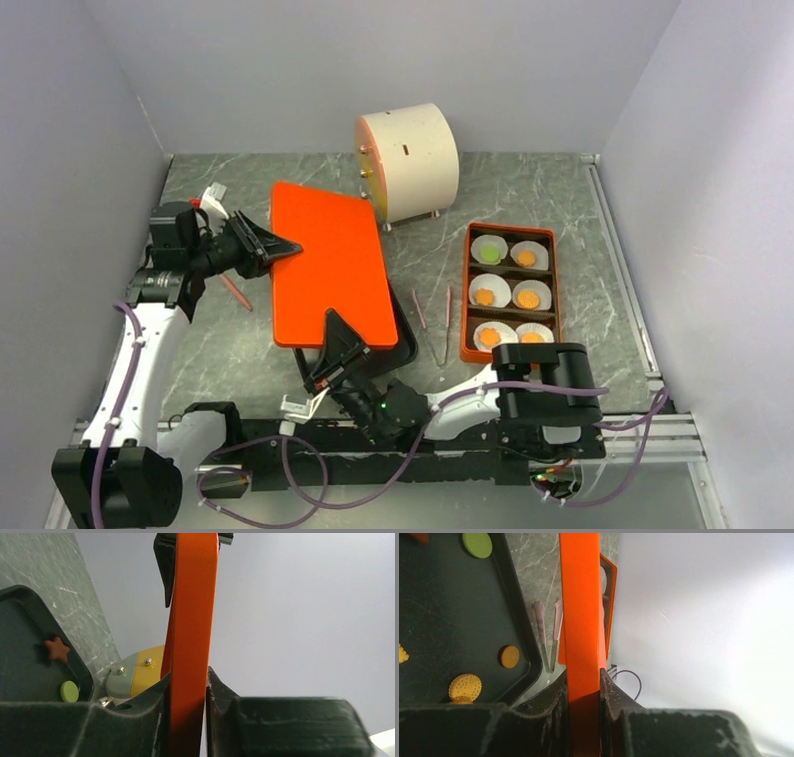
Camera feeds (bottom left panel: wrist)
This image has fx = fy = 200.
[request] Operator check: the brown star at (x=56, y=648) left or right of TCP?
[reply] Left.
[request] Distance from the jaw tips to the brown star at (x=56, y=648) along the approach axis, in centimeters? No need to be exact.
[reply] 15 centimeters.
